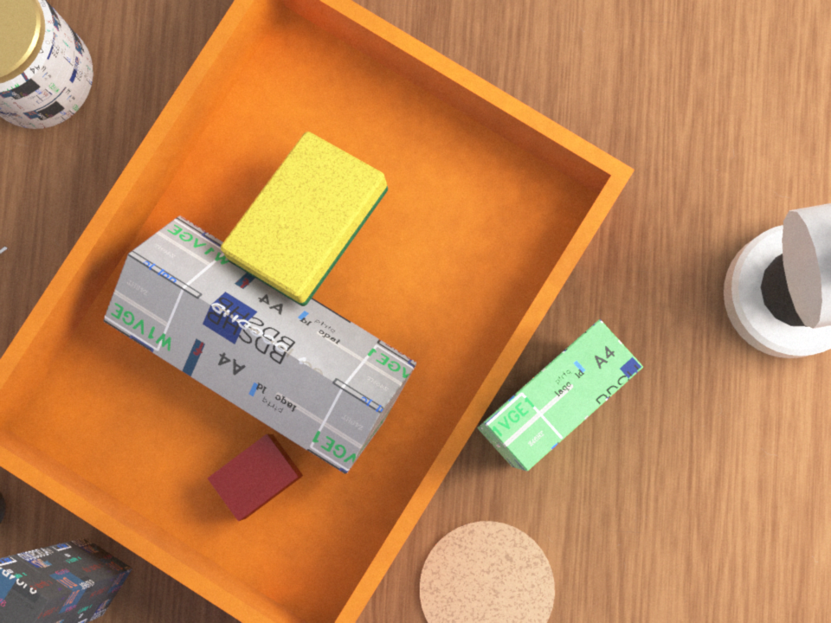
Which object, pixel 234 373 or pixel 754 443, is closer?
pixel 234 373

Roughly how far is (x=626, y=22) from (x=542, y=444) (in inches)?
14.89

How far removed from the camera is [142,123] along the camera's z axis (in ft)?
3.23

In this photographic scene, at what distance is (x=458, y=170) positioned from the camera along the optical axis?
38.30 inches

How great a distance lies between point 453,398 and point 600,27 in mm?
301

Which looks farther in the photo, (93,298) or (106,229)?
(93,298)

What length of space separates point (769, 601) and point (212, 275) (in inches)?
18.05

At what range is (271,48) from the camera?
98.6 cm

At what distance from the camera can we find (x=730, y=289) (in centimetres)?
93.5

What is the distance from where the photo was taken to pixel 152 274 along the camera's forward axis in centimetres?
87.9

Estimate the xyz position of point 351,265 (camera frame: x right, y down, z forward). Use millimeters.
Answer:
(-47, -34, 967)

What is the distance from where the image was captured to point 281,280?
2.899ft

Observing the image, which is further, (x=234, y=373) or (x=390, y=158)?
(x=390, y=158)

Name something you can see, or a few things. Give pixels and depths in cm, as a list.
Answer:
- sponge (305, 218): 89.7 cm

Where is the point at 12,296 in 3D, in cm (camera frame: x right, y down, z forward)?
(-30.1, -1.1, 97.5)

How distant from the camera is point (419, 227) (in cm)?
96.9

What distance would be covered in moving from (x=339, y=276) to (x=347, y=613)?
247 mm

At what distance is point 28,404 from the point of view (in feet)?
3.16
